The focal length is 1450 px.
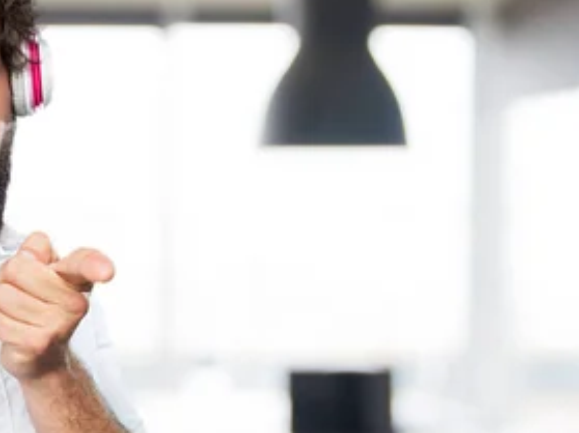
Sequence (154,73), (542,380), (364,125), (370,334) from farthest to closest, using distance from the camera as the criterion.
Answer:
(542,380)
(370,334)
(154,73)
(364,125)

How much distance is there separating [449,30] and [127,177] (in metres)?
2.46

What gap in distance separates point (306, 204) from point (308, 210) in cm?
6

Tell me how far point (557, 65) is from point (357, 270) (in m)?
3.80

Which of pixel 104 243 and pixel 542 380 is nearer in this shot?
pixel 104 243

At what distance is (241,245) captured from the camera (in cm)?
1087

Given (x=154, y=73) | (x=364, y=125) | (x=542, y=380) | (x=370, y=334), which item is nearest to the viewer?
(x=364, y=125)

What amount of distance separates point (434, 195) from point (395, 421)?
5.31 metres

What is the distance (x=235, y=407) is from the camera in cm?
566

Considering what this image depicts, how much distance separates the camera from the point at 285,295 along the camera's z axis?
473 inches

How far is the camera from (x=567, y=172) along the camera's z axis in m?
9.44

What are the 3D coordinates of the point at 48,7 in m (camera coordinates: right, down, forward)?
(-1.46, -1.27, 8.71)

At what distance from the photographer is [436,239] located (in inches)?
418

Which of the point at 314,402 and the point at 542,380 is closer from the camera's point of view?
the point at 314,402

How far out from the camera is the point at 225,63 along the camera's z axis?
1000 centimetres

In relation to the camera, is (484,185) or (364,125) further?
(484,185)

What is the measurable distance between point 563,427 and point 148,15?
5126 millimetres

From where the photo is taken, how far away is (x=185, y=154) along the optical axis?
10.4m

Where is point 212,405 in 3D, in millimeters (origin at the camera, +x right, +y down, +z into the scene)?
(-300, 740, 5656)

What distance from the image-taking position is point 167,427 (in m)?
5.14

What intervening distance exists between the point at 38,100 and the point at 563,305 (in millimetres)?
16820

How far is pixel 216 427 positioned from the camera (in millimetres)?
5145

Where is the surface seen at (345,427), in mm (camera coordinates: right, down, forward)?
(189, 716, 4907)
